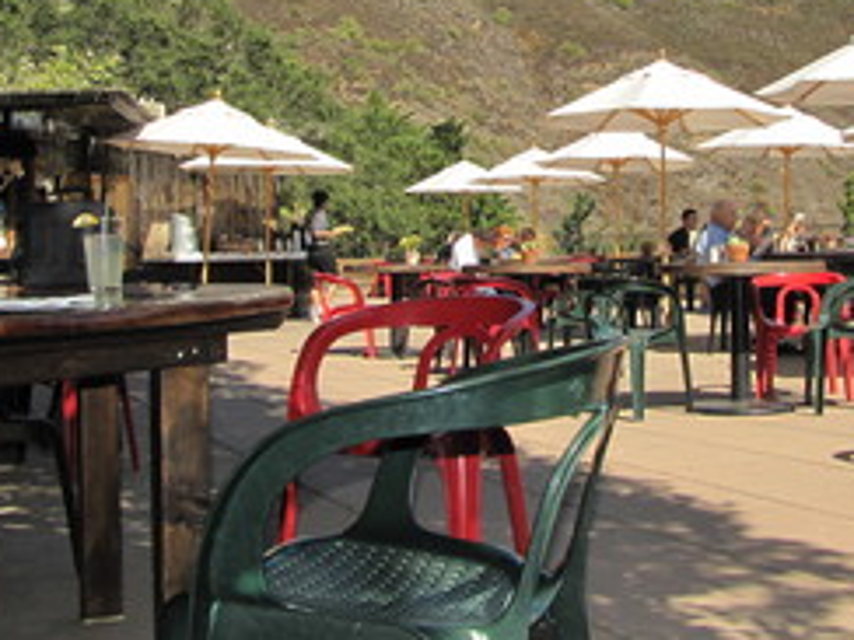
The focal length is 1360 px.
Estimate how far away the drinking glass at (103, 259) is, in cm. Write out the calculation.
Edge pixels: (102, 220), (107, 307)
Actual span ≈ 13.9 cm
Apparent span = √((107 − 102)² + (307 − 220)²) = 87 px
Depth = focal length × actual span / apparent span = 1360 × 13.9 / 87 = 217.3 cm
